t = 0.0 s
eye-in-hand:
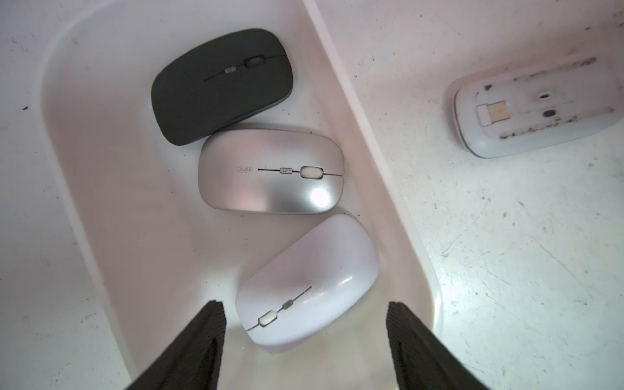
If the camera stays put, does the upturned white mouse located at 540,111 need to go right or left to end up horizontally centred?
left
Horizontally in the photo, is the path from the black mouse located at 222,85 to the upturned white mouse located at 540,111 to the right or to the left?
right
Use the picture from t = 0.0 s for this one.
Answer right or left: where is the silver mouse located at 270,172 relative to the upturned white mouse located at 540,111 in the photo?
left
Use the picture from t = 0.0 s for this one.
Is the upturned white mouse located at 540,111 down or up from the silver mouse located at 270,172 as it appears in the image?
up
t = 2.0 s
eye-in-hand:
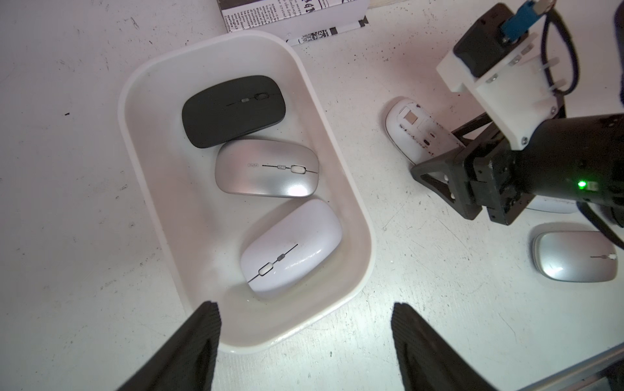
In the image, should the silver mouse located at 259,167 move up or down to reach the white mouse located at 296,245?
down
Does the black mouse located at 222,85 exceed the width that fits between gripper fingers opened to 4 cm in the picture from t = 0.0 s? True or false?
true
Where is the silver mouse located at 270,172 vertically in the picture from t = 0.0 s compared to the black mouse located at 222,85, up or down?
down
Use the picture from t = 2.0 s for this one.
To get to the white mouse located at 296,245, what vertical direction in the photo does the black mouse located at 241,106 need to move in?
down
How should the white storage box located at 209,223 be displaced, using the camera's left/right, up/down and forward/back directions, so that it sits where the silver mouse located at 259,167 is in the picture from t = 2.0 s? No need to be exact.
right 6 cm; up 6 cm; back 1 cm
